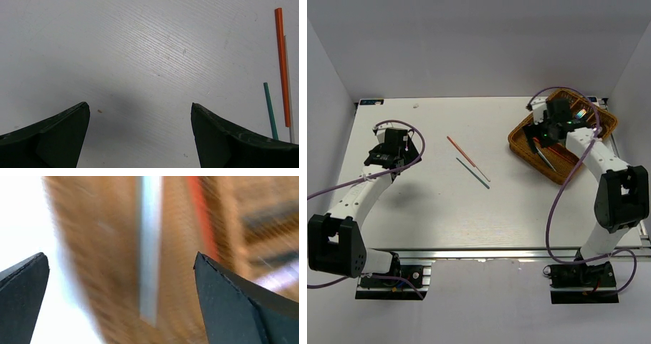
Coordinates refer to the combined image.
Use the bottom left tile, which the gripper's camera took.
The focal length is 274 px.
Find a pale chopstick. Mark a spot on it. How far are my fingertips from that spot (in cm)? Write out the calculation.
Where the fingertips would meet: at (121, 259), depth ≈ 14.9 cm
Pale chopstick: at (151, 197), depth ≈ 25.7 cm
Forward = object depth - fingertip depth = 25.7 - 14.9 = 10.8 cm
Right of the fingertips ≈ 2.4 cm
Down from the fingertips ≈ -4.6 cm
Total distance = sqrt(forward^2 + right^2 + down^2) = sqrt(10.8^2 + 2.4^2 + (-4.6)^2) = 12.0 cm
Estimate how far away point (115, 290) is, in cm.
27.1
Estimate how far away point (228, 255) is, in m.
0.246
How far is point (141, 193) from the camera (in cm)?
25.6
